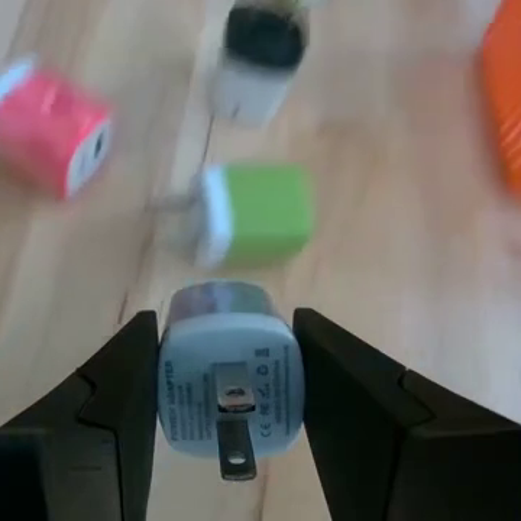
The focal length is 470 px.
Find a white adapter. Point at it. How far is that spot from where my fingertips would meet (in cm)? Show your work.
Where the fingertips would meet: pixel (237, 335), depth ≈ 10.9 cm
White adapter: pixel (230, 362), depth ≈ 9.7 cm
Forward = object depth − fingertip depth = 9.7 − 10.9 = -1.2 cm
Right of the fingertips ≈ -0.3 cm
Down from the fingertips ≈ 0.3 cm
Straight-line distance = √(forward² + right² + down²) = √((-1.2)² + (-0.3)² + 0.3²) = 1.3 cm
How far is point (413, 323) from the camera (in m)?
0.18
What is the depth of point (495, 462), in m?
0.04
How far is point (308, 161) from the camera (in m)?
0.20
